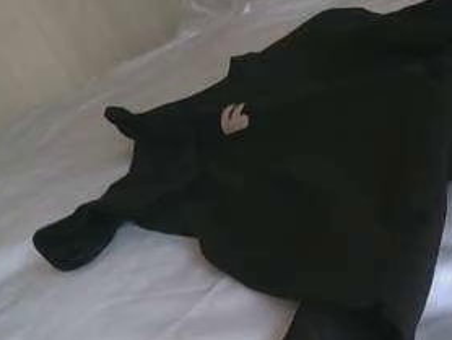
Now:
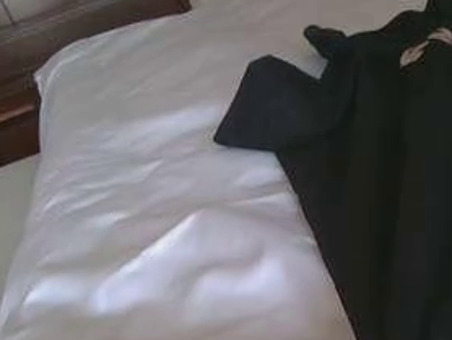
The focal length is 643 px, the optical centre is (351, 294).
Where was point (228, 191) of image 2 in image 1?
out of view
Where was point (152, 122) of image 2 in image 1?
out of view
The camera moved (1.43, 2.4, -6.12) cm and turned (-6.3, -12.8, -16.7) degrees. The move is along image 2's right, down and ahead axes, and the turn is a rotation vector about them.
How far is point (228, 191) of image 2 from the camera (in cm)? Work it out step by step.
In image 1: out of view, so can't triangulate
Depth: about 49.3 cm
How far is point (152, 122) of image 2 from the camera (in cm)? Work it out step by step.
In image 1: out of view, so can't triangulate
Depth: about 73.0 cm
